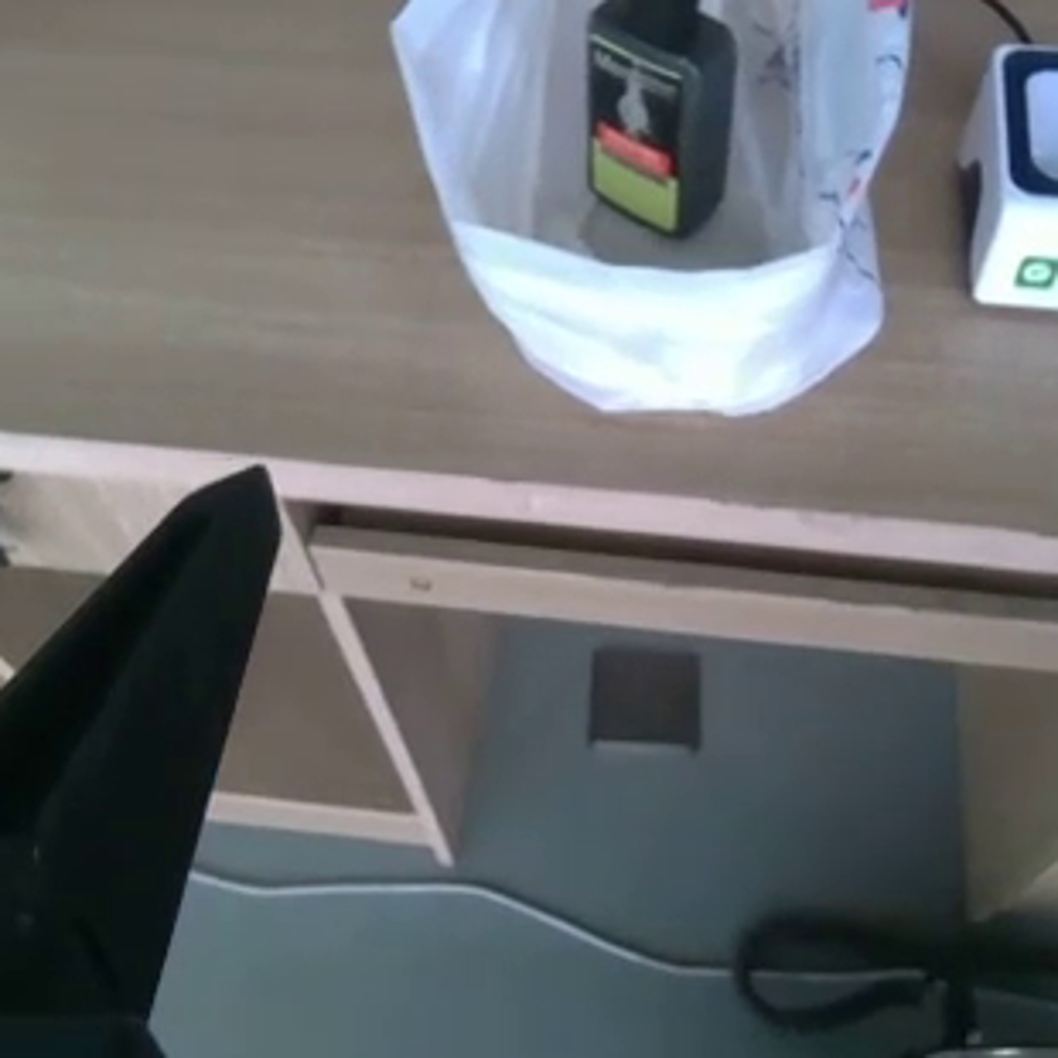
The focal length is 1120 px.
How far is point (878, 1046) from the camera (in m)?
1.008
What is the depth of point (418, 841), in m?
1.089
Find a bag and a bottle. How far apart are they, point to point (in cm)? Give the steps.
Bag: pixel (704, 322), depth ≈ 40.7 cm
Bottle: pixel (656, 46), depth ≈ 46.1 cm
Offset in the image plane ≈ 12.7 cm
Depth offset = 46.1 − 40.7 = 5.4 cm
Distance = √(offset in the image plane² + depth offset²) = √(12.7² + 5.4²) = 13.8 cm
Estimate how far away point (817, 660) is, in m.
1.205
